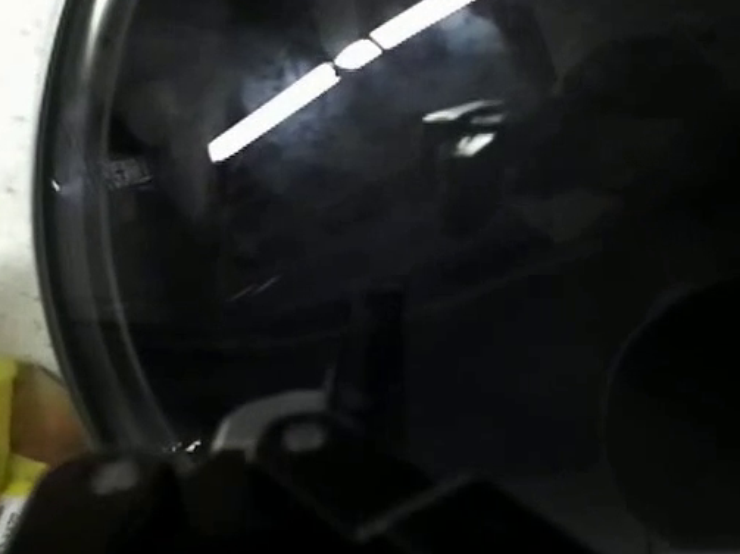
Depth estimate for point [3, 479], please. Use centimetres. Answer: 28.1 cm
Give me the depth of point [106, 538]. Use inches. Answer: 4.1 in
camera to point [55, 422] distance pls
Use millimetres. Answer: 321 mm
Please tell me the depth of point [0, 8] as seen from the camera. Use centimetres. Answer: 27.5 cm
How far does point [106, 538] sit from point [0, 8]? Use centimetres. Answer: 20.5 cm
